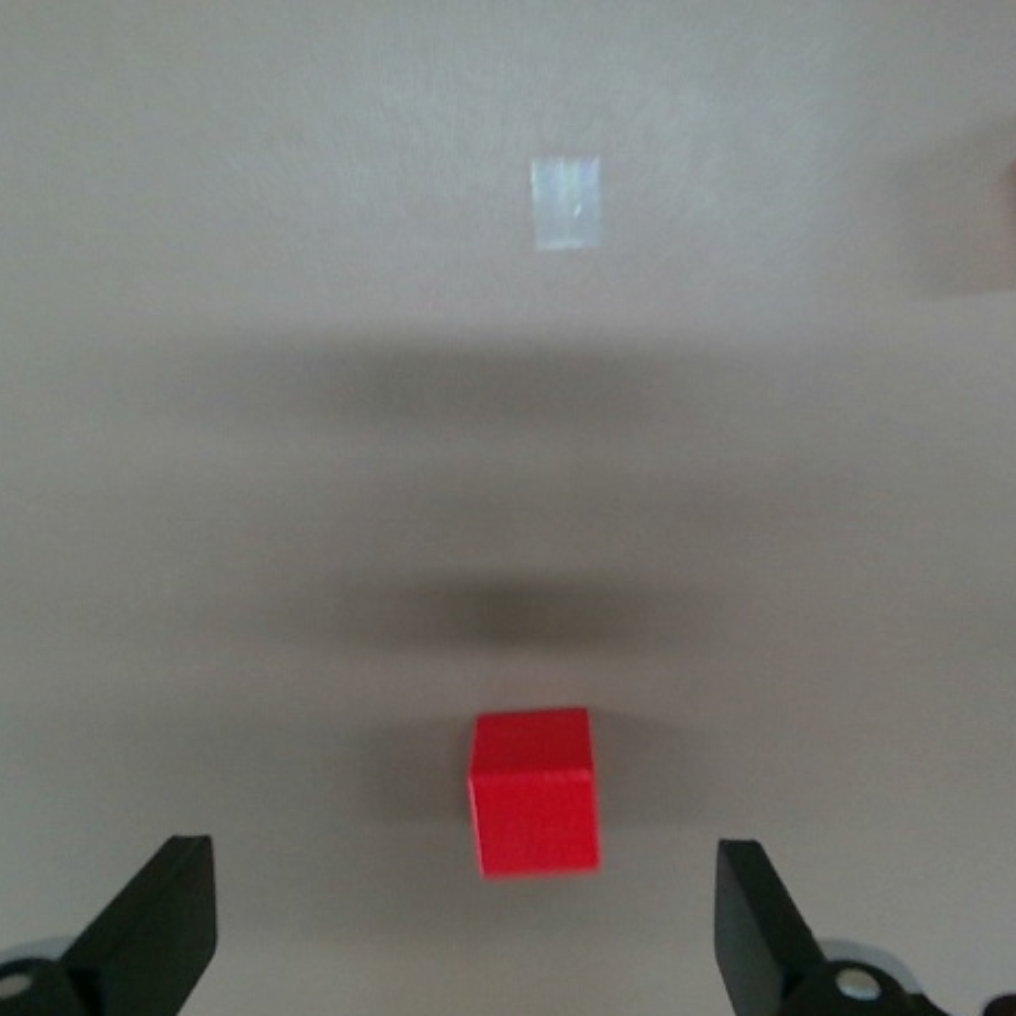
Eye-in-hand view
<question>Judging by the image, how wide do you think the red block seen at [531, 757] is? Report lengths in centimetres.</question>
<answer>4.8 centimetres.</answer>
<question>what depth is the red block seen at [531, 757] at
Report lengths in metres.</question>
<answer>0.337 metres.</answer>
